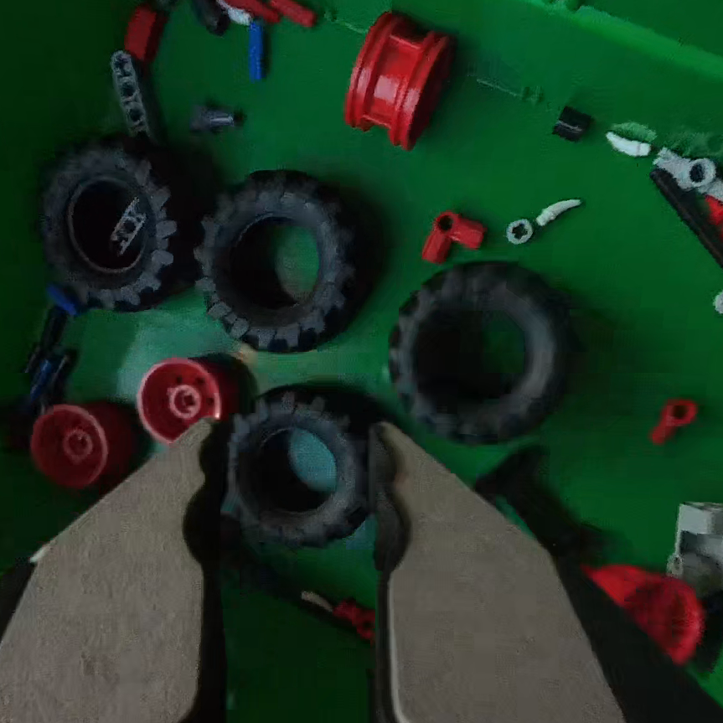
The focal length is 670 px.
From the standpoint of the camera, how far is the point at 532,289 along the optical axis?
0.21 m

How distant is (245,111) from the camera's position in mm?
243

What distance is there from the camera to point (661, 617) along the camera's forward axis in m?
0.21

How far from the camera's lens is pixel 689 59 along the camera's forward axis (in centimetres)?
18.4

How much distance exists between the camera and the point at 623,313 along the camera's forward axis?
22.8cm

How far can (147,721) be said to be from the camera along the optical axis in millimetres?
63

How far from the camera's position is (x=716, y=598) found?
221 mm

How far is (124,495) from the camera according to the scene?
0.10 meters

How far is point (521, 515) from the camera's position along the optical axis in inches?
8.97
